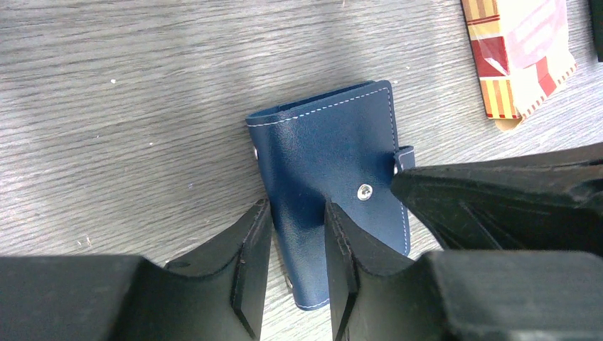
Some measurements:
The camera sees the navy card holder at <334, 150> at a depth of 5.6 inches.
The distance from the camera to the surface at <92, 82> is 4.3 inches.
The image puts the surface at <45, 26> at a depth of 3.9 inches.
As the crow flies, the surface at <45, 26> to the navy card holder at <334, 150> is 4.5 inches.
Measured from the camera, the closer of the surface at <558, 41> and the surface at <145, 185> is the surface at <145, 185>.
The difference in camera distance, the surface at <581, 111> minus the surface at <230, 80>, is 6.0 inches.
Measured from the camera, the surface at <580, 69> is 10.4 inches away.
